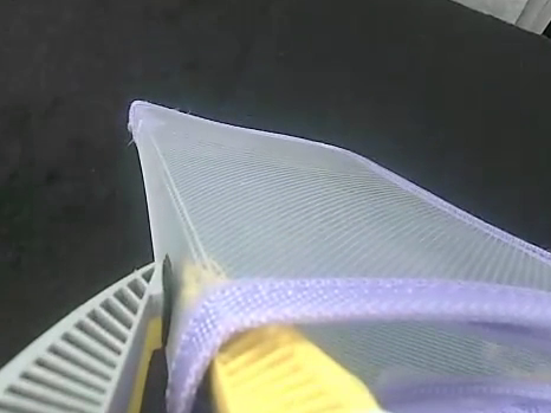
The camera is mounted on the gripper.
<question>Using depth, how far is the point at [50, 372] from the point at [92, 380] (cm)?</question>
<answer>~0.7 cm</answer>
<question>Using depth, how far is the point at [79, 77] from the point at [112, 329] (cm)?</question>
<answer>~28.4 cm</answer>
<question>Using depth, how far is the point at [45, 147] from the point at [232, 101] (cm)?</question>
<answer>~12.6 cm</answer>
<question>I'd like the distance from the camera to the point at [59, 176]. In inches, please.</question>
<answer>Around 12.3 in.</answer>
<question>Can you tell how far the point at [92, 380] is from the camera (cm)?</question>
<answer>Somewhere near 8.8 cm.</answer>
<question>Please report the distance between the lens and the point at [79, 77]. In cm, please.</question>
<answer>Estimated at 34.3 cm.</answer>
